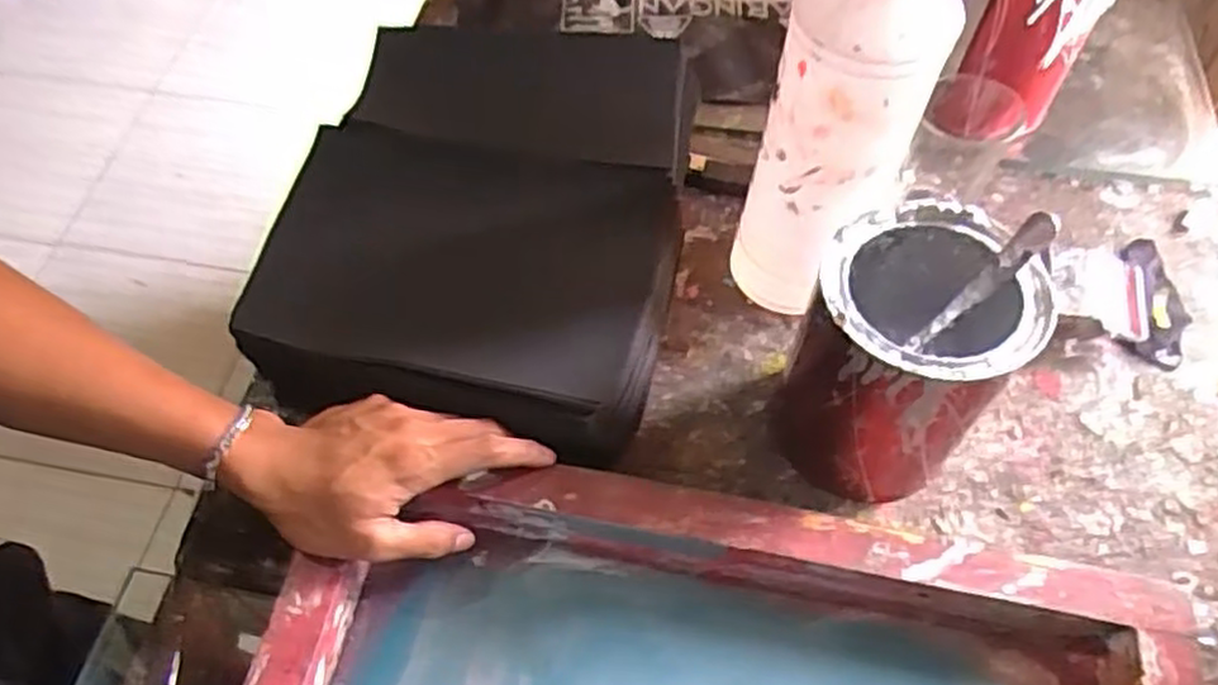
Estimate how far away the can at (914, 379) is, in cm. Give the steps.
Endpoints: (914, 197), (914, 494)
True size ~ 16.7 cm
Apparent size = 494 - 197 = 297 px
Focal length ~ 840 px
Depth = focal length * true size / apparent size = 840 * 16.7 / 297 = 47.2 cm
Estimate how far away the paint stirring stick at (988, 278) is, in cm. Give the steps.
Endpoints: (917, 353), (1055, 216)
True size ~ 10.2 cm
Apparent size = sqrt((1055 - 917)**2 + (353 - 216)**2) = 194 px
Depth = focal length * true size / apparent size = 840 * 10.2 / 194 = 44.2 cm
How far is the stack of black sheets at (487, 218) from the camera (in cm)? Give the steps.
Endpoints: (231, 314), (667, 314)
True size ~ 29.1 cm
Apparent size = 667 - 231 = 436 px
Depth = focal length * true size / apparent size = 840 * 29.1 / 436 = 56.1 cm
